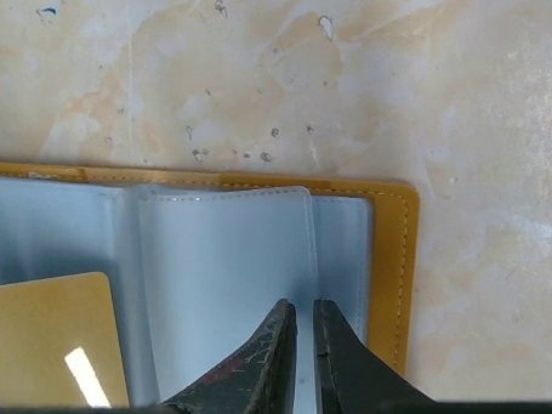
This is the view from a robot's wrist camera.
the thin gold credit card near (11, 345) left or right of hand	left
